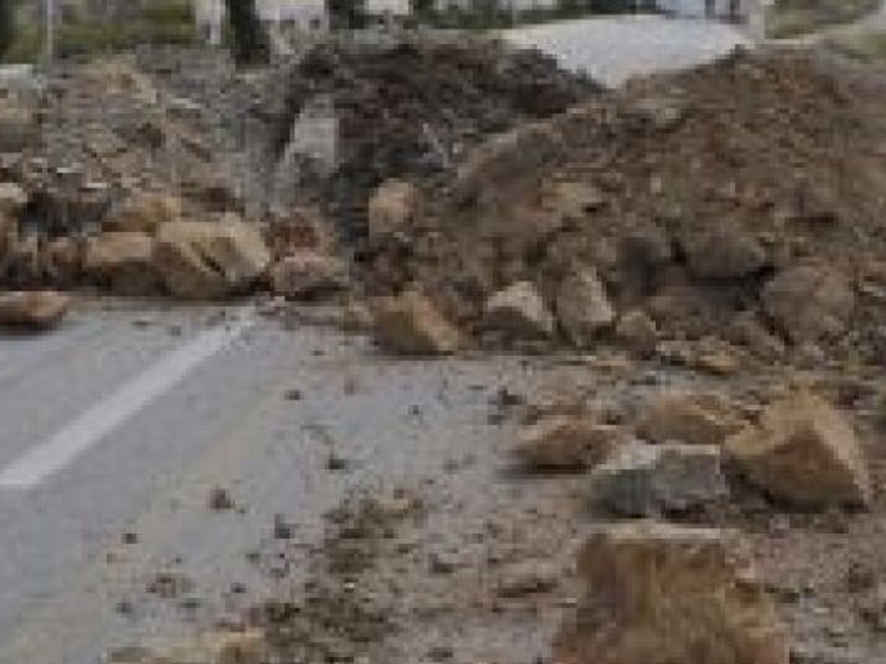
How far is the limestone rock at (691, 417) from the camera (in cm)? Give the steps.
Edge pixels: (636, 417), (745, 420)
Actual size ≈ 40.1 cm
Size in the image = √((745 - 636)² + (420 - 417)²) = 109 px
Focal length ≈ 2270 px
Distance from the camera = focal length × actual size / size in the image = 2270 × 40.1 / 109 = 835.1 cm
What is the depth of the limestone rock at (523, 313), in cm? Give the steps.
Edge pixels: (481, 315), (553, 315)
Actual size ≈ 35.4 cm
Size in the image = 553 - 481 = 72 px
Distance from the camera = focal length × actual size / size in the image = 2270 × 35.4 / 72 = 1116.1 cm
